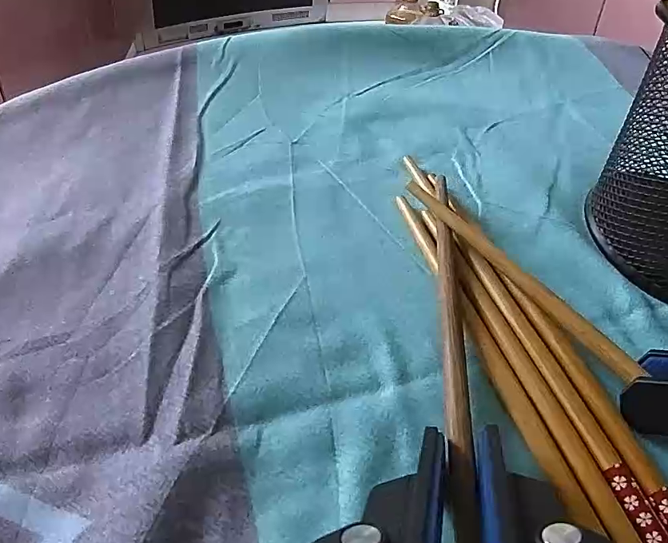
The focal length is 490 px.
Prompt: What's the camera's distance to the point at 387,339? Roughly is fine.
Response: 132 mm

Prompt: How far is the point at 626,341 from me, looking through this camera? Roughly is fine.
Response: 130 mm

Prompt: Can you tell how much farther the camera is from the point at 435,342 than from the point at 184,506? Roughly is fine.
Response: 30 mm

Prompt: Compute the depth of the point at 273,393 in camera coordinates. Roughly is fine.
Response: 122 mm

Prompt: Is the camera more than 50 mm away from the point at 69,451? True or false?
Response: true

